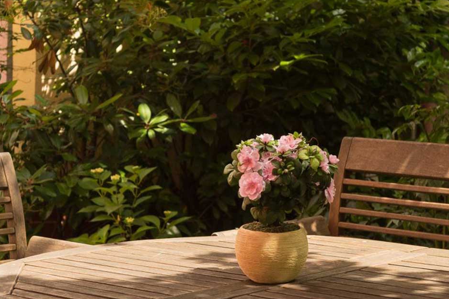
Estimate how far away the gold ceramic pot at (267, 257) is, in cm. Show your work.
Endpoints: (235, 254), (307, 254)
Physical size ≈ 18.7 cm
Apparent size = 307 - 235 = 72 px
Focal length ≈ 1120 px
Distance = focal length * physical size / apparent size = 1120 * 18.7 / 72 = 290.9 cm
